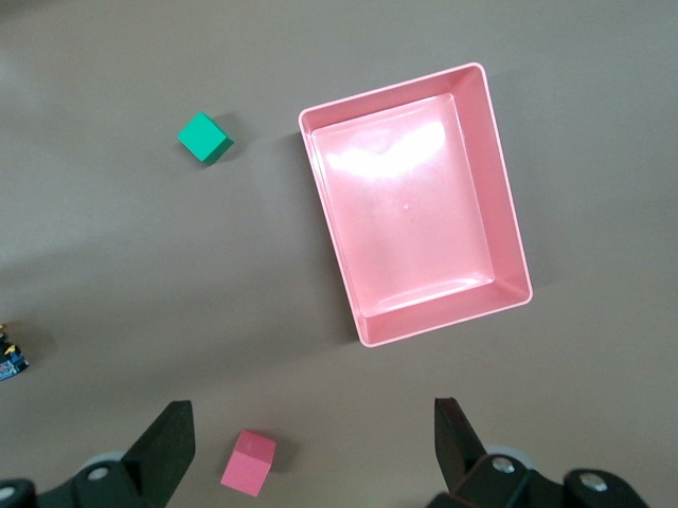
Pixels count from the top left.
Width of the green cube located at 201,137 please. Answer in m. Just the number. 0.059
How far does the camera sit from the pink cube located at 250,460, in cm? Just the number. 61.7
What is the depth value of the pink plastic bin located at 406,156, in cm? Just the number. 61.2
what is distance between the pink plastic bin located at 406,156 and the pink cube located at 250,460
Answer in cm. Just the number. 51.6
